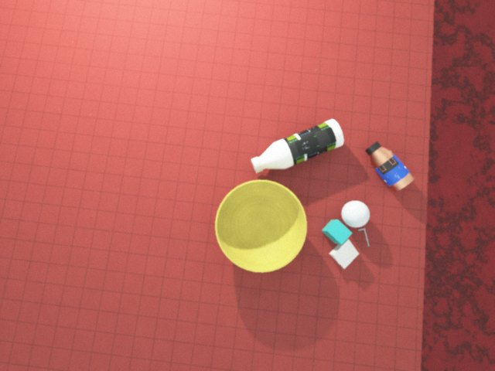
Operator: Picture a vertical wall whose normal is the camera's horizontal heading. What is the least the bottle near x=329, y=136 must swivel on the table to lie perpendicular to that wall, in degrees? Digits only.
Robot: 69
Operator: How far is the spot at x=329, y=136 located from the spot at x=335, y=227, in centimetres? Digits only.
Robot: 17.7
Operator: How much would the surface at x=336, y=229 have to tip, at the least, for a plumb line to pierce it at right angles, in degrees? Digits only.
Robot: 0
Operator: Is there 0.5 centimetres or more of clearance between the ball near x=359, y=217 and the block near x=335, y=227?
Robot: yes
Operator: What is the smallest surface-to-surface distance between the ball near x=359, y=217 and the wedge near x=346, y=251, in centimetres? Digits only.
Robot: 2.6
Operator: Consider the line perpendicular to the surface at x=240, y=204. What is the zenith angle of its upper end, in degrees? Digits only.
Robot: 46
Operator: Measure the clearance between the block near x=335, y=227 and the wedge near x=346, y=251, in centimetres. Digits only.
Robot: 0.6
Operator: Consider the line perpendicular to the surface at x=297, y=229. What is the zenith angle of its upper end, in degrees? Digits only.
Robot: 64
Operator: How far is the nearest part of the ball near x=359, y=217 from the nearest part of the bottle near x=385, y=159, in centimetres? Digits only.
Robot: 6.7
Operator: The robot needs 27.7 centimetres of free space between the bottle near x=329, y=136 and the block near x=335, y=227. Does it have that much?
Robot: no
